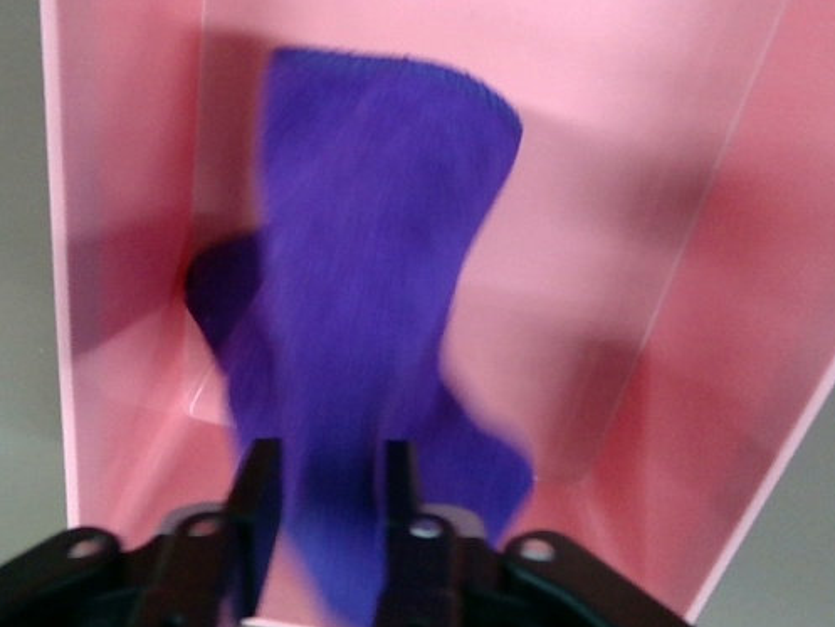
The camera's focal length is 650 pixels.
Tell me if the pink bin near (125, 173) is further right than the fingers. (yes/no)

No

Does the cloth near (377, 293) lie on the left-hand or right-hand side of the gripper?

right

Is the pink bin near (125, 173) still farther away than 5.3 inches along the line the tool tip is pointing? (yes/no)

No

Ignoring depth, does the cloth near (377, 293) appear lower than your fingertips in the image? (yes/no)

No

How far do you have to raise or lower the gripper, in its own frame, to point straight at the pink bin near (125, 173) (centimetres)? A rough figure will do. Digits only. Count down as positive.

-8

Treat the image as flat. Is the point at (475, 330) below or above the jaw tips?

Above

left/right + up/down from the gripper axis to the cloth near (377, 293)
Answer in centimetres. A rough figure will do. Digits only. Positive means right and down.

(1, -4)

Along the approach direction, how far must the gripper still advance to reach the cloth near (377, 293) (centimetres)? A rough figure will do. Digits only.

3

